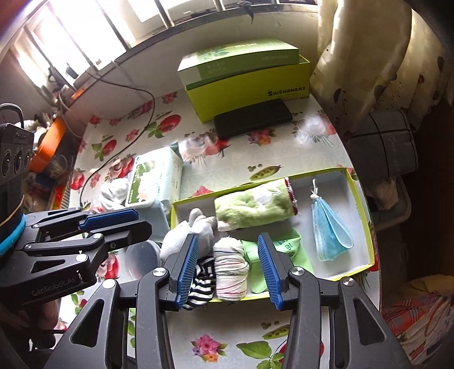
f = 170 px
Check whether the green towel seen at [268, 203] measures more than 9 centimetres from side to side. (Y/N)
N
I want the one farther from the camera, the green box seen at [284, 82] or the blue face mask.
the green box
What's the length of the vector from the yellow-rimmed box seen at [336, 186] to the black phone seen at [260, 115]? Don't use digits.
twenty-one centimetres
